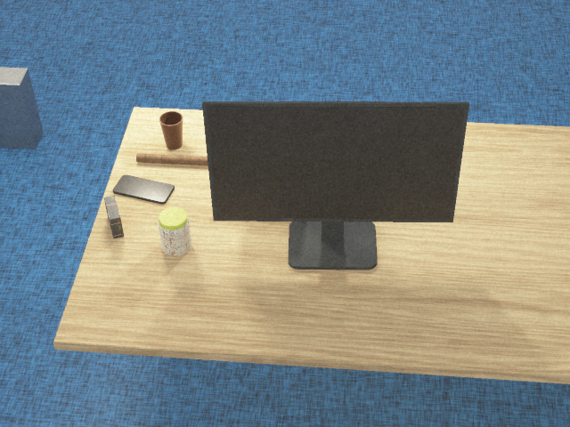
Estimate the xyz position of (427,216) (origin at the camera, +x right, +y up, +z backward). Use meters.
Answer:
(0.347, -0.008, -2.386)

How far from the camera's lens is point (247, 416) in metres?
3.03

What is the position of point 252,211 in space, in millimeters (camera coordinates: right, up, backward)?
(-79, 5, -2392)

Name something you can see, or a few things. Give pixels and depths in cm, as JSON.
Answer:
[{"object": "monitor", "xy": [334, 170], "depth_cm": 229.2}, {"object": "jar", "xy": [175, 231], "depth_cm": 239.6}]

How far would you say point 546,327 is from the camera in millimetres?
2266

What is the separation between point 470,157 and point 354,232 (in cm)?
44.8

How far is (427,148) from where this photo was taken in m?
2.24

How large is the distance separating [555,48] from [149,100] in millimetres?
1832

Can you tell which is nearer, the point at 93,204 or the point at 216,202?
the point at 216,202

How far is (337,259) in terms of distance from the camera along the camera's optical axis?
2.42 metres

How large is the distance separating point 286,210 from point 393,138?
33.5 centimetres

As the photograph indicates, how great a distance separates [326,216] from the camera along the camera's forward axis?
2.40 m

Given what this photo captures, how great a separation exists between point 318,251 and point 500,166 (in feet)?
1.96

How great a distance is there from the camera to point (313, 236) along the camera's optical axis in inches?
97.77

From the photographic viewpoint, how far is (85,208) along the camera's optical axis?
12.226 feet

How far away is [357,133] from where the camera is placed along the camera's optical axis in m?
2.21

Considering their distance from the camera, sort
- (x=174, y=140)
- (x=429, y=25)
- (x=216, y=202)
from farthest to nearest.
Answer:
(x=429, y=25) > (x=174, y=140) > (x=216, y=202)

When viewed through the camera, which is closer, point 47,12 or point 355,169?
point 355,169
